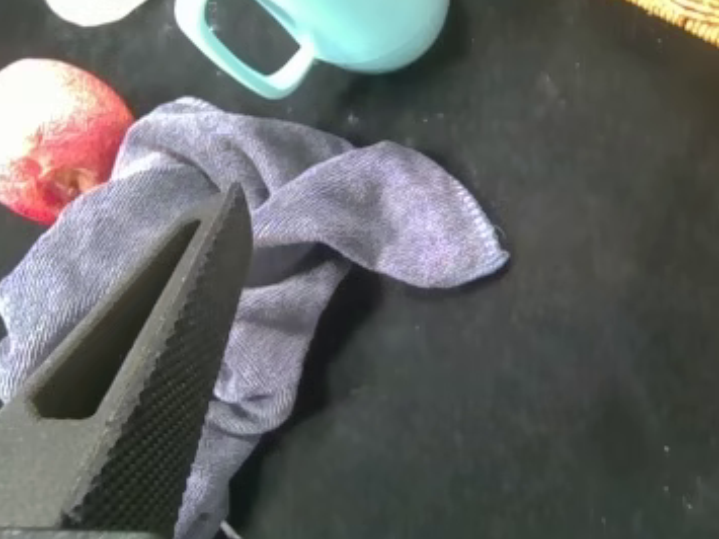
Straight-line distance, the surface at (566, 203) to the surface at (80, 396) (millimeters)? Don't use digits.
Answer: Two hundred one millimetres.
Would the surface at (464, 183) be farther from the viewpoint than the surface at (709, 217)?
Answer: Yes.
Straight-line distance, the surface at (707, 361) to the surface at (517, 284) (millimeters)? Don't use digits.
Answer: Seventy-three millimetres.
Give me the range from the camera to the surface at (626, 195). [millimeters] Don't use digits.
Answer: Two hundred forty millimetres.
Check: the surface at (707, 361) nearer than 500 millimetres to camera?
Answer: Yes.
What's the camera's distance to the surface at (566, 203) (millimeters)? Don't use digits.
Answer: Two hundred forty-eight millimetres.
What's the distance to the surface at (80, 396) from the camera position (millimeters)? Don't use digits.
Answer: Eighty-nine millimetres.
